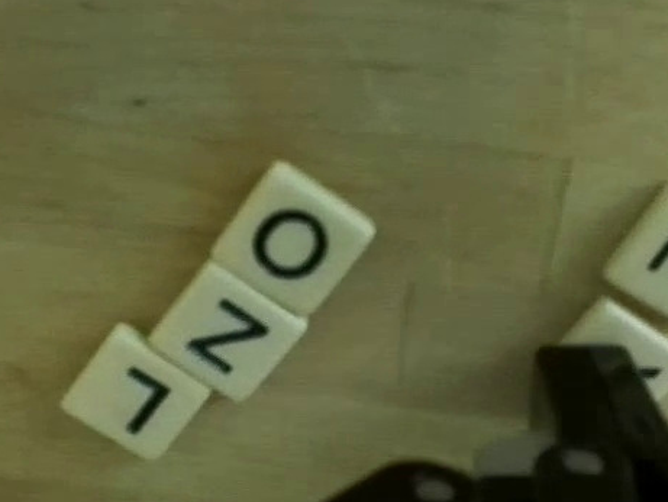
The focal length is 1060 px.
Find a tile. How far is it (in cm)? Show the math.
Position in the image: (296, 238)
Opposite edges: (244, 206), (345, 275)
Apparent size = √((345 - 244)² + (275 - 206)²) = 122 px
Physical size ≈ 1.8 cm
Distance from the camera = focal length · physical size / apparent size = 1060 · 1.8 / 122 = 15.6 cm
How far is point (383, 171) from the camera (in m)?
0.16
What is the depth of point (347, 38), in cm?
15.0
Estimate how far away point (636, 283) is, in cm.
16.2
